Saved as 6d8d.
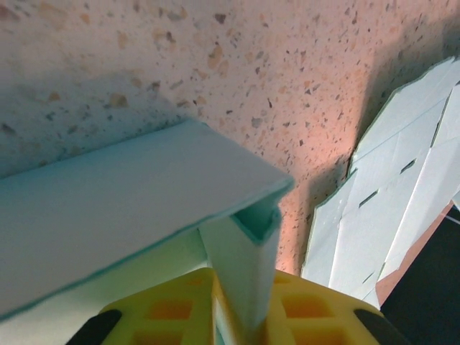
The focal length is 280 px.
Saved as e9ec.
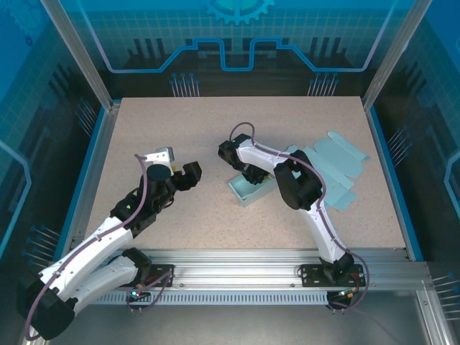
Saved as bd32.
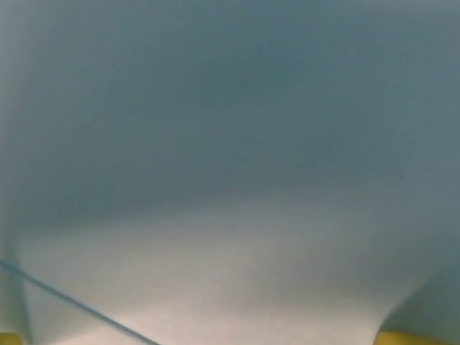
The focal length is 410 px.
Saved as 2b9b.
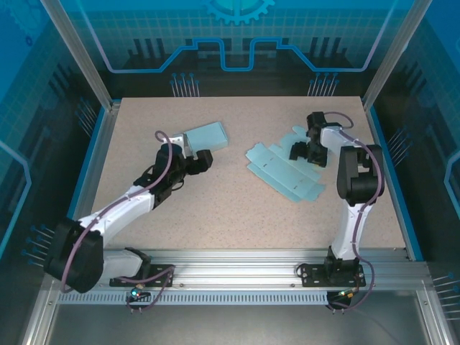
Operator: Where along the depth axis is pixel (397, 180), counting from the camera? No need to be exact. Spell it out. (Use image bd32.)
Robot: nine centimetres
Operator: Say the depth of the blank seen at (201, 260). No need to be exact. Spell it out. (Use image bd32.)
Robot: nine centimetres
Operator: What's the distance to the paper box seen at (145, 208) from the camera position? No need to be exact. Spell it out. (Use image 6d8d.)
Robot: four centimetres
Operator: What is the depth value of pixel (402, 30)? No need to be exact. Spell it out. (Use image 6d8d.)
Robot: eleven centimetres
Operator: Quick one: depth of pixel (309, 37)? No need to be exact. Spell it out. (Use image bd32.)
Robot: eight centimetres
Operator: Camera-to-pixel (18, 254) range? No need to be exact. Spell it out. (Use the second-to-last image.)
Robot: nine centimetres
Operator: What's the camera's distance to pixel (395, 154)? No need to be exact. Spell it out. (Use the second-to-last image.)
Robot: eight centimetres
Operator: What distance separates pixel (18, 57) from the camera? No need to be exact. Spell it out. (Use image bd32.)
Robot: eight centimetres
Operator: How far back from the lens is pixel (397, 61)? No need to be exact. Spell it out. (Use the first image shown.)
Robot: twelve centimetres
